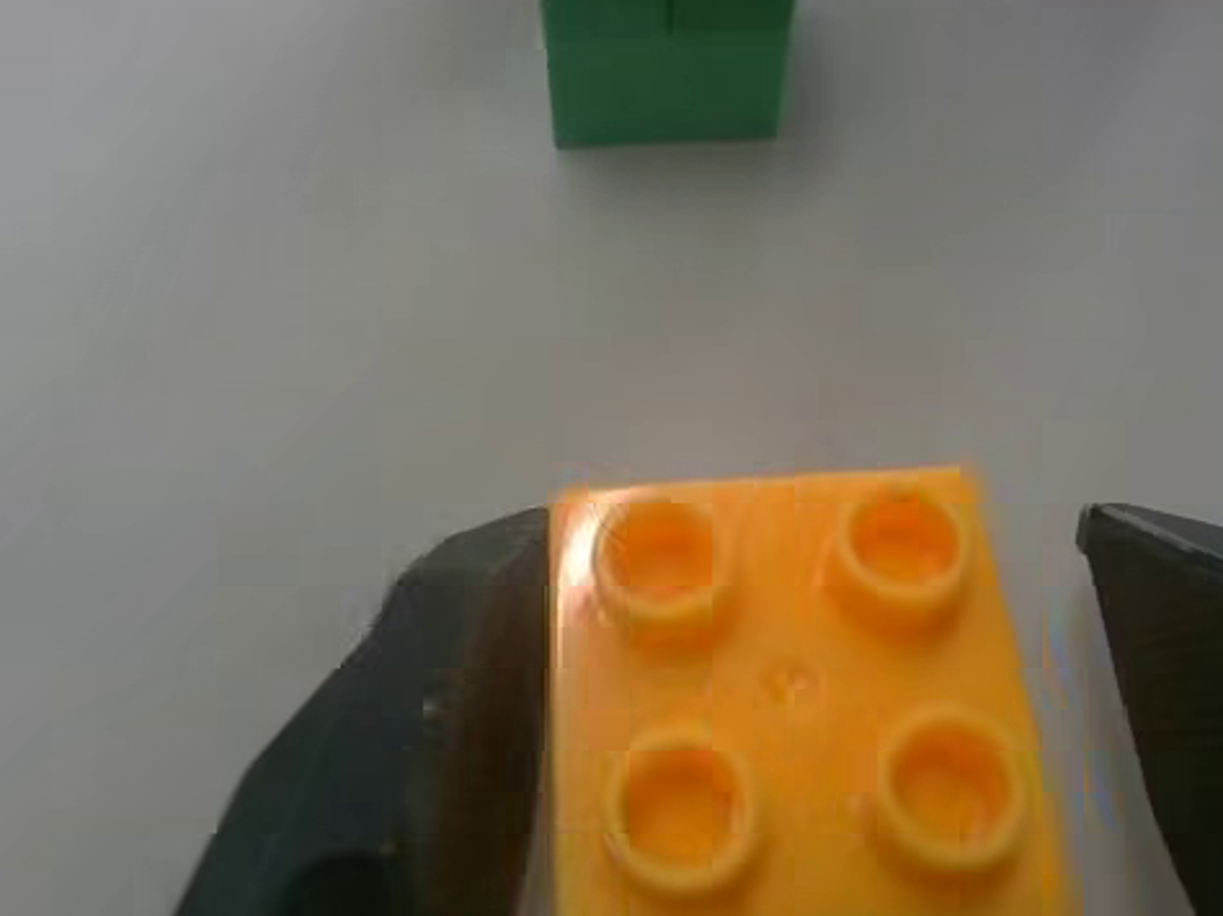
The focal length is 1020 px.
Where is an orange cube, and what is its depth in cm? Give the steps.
Position in the image: (795, 739)
Endpoints: (554, 732), (1025, 696)
Apparent span = √((1025 − 554)² + (732 − 696)²) = 472 px
Physical span ≈ 3.5 cm
Depth = focal length × physical span ÷ apparent span = 1020 × 3.5 ÷ 472 = 7.6 cm
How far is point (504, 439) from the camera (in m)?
0.115
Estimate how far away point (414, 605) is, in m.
0.080
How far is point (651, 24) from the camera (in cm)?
12.1
